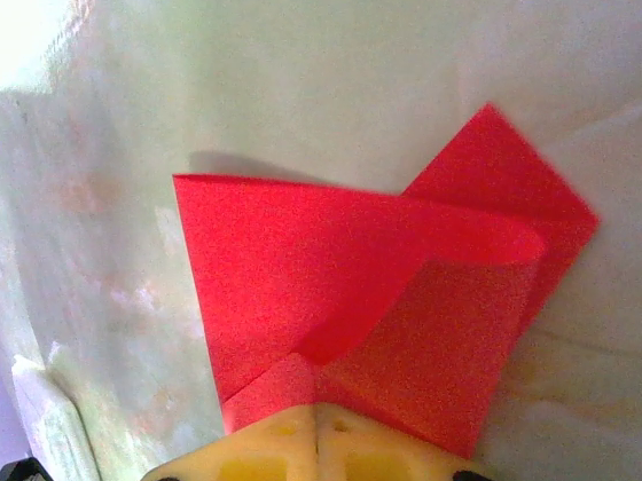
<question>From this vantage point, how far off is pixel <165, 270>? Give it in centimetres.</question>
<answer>Approximately 12.5 cm.</answer>
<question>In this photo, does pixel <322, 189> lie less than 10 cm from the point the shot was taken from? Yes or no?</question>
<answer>yes</answer>
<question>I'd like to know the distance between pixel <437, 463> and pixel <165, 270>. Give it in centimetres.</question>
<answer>Estimated: 8.9 cm.</answer>
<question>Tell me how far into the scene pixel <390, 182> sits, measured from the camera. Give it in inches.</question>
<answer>About 2.6 in from the camera.</answer>
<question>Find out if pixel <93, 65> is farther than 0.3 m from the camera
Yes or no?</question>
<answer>no</answer>
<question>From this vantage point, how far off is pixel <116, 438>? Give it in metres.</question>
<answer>Approximately 0.226 m.</answer>
